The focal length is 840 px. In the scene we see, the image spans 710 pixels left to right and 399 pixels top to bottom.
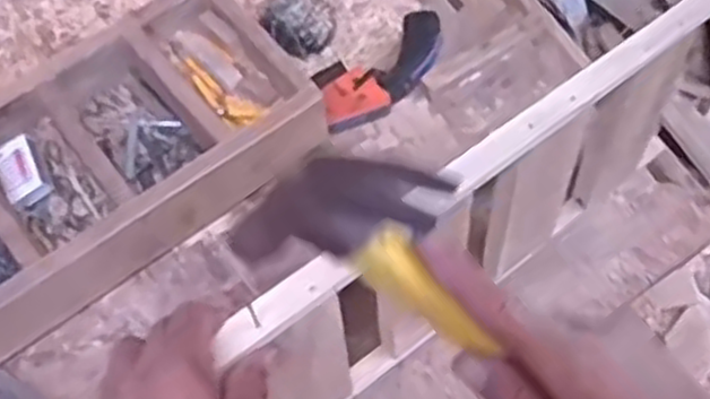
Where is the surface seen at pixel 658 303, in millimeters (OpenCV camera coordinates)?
(544, 186, 1442)

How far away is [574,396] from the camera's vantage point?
0.347 meters

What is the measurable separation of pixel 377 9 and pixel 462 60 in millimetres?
129

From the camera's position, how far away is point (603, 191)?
822 millimetres

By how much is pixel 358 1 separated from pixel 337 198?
2.164ft

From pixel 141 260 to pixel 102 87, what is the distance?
0.586 ft

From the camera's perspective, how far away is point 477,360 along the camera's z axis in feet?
1.265

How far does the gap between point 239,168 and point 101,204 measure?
0.128m

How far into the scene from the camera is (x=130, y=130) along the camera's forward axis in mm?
813

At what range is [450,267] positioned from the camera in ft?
1.204

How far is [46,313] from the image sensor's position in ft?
2.464

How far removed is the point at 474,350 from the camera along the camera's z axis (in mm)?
382

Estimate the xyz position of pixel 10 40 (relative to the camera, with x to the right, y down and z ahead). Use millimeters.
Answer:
(-343, -159, 897)

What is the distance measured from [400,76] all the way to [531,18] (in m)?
0.168

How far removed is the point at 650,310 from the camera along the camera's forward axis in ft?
4.668

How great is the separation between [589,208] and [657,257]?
8.4 cm

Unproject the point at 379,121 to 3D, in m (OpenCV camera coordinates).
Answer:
(0.028, -0.079, 0.868)

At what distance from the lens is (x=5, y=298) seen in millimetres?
693
